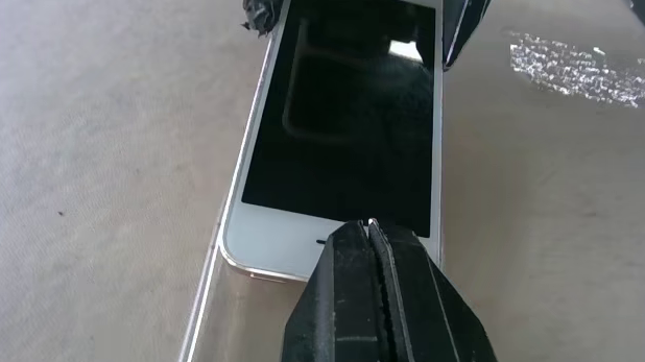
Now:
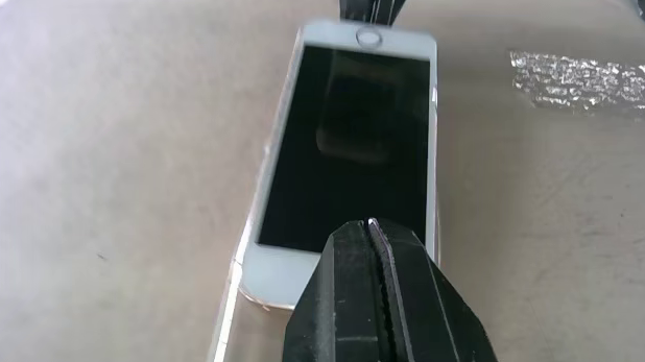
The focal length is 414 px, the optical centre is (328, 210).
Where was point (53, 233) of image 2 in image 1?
[3, 184]
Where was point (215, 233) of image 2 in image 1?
[195, 194]
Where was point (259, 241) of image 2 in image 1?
[243, 199]
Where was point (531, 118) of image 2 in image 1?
[530, 98]
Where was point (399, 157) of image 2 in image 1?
[401, 123]
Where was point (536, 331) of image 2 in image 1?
[541, 311]
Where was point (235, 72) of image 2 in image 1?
[220, 27]
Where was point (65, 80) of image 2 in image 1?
[23, 17]
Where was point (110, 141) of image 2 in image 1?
[75, 87]
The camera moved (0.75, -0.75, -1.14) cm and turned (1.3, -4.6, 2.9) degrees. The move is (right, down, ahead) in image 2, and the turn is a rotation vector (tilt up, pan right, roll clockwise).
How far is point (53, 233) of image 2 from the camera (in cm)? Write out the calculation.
Match in image 1: (3, 184)
Lens distortion: too large to triangulate
Estimated depth ≈ 12.7 cm
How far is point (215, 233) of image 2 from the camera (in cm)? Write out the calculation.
Match in image 1: (195, 194)
Lens distortion: small
Corrected for the turn = (195, 194) rotated by (-1.3, 4.6, -2.9) degrees = (230, 209)
Parallax in y = 209 − 233 = -24 px
Pixels from centre = 209 − 210 = -1 px
Depth = (focal length × move down − pixels from centre × move ahead) / parallax = (414 × (-0.75) − (-1) × (-1.14)) / (-24) = (-310.5 − 1.14) / (-24) = -311.64 / (-24) = 13.0 cm
